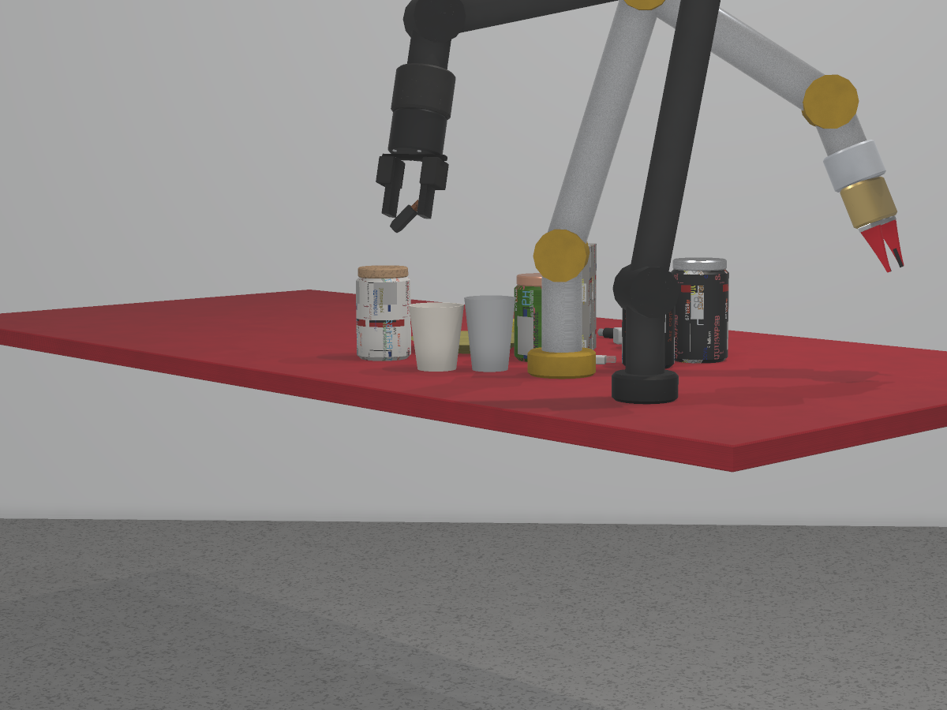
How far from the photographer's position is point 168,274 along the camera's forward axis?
5100 mm

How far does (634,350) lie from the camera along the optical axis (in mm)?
2154

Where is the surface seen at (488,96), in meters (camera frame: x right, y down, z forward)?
(0.045, -0.756, 4.973)

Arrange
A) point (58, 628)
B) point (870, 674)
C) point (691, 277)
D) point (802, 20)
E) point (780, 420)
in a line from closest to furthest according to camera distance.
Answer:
point (780, 420), point (691, 277), point (870, 674), point (58, 628), point (802, 20)

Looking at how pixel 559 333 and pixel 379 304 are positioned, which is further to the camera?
pixel 379 304

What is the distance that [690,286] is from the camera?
2518mm

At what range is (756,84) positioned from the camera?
491.8 centimetres

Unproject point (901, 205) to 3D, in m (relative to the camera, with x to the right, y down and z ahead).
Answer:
(1.243, -0.434, 4.934)

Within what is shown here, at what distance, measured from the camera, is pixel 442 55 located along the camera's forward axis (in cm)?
208.9

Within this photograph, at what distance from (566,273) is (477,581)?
7.216 feet

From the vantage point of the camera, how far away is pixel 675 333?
2.545 metres

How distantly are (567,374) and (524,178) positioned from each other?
2680 millimetres

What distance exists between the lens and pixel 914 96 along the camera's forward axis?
16.056 ft

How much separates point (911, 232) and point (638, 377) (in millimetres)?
3024

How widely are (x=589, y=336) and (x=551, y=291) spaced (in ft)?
0.923

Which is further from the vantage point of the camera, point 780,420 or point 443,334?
point 443,334

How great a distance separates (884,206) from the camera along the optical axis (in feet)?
7.638
